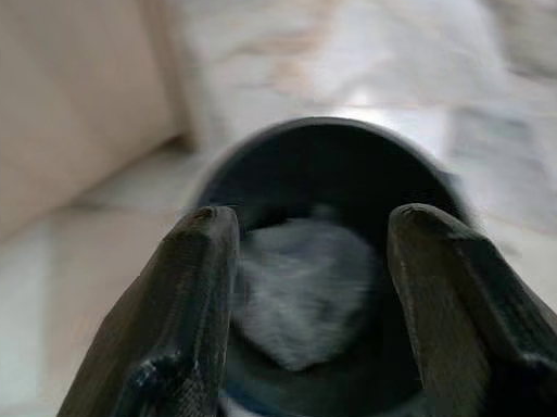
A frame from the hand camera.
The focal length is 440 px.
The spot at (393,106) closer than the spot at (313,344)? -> No
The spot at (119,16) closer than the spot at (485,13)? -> Yes
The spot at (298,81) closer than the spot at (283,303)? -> No
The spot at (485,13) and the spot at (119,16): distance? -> 0.765 metres
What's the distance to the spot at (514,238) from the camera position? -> 0.758 metres
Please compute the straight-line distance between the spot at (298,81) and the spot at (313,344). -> 0.459 metres
